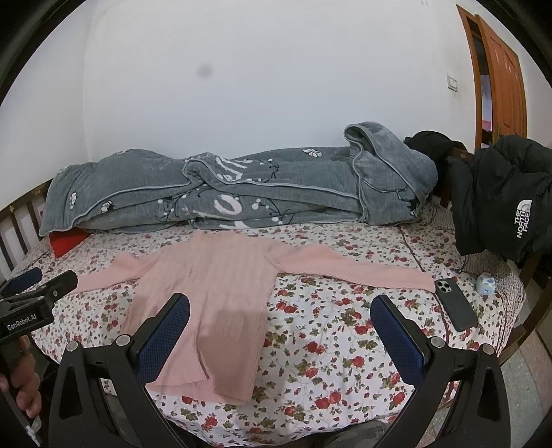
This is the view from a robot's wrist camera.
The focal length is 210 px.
- distance from camera to the surface at 374,341 (mm): 303
- the surface at 173,359 z distance from camera (mm): 285
- farther from camera (the surface at 270,171 vs the surface at 385,333): surface at 270,171
- the surface at 297,402 vs the surface at 409,314 closest: surface at 297,402
- measured depth of the surface at 191,204 (mm): 684
- real distance the surface at 297,402 to the surface at 385,333 (mm): 265
- 3D distance between the surface at 191,204 and the surface at 374,341 (mm): 666
